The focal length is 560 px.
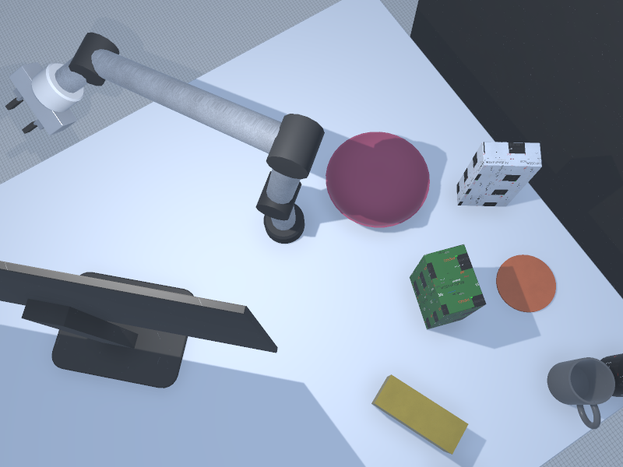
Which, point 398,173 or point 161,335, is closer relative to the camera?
point 161,335

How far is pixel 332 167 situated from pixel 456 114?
0.275 meters

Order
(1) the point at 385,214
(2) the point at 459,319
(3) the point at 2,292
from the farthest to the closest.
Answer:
(1) the point at 385,214 > (2) the point at 459,319 > (3) the point at 2,292

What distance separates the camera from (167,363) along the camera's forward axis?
36.89 inches

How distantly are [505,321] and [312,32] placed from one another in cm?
67.6

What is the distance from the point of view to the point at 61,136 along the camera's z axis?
200.8cm

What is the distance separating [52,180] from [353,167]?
56.7 cm

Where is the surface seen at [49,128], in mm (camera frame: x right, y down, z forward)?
(-438, -176, 933)

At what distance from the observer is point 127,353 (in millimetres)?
943

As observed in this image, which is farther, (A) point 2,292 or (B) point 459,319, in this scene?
(B) point 459,319

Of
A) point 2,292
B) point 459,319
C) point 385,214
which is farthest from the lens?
point 385,214

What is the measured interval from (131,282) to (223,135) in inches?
12.80

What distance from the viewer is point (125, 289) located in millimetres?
487

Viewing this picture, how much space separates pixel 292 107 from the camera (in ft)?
3.571

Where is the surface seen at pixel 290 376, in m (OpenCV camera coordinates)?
(-0.036, 0.239, 0.936)

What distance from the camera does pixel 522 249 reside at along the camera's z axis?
3.260 feet

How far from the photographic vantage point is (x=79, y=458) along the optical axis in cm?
90.5

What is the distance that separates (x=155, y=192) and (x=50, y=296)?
425 millimetres

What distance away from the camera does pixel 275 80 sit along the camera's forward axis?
110.7cm

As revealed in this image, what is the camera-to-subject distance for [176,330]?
2.483ft

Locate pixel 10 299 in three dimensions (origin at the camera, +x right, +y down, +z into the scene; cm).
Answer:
(-41.9, 9.2, 77.7)

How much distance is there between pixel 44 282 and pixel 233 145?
0.595 meters
